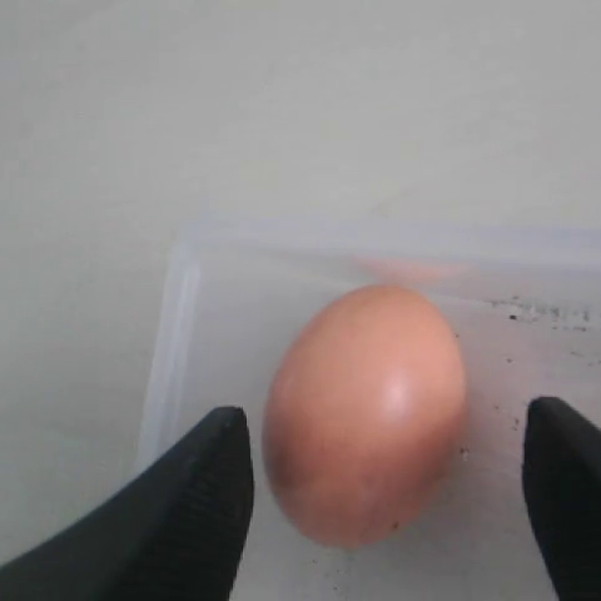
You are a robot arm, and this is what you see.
Question: How far should you strafe to line up with the brown egg at 367,407?
Answer: left by 0.3 cm

